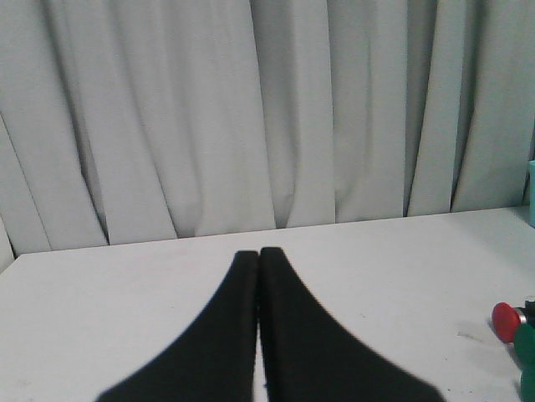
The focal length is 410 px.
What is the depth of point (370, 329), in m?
0.436
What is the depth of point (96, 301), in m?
0.520
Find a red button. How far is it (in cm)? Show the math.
Pixel: (506, 320)
Endpoints: (498, 336), (510, 306)
Size in pixels = √((510 − 498)² + (336 − 306)²) = 32 px
True size ≈ 3.3 cm
Distance from the camera = focal length × true size / size in pixels = 410 × 3.3 / 32 = 42.3 cm
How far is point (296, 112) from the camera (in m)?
0.600
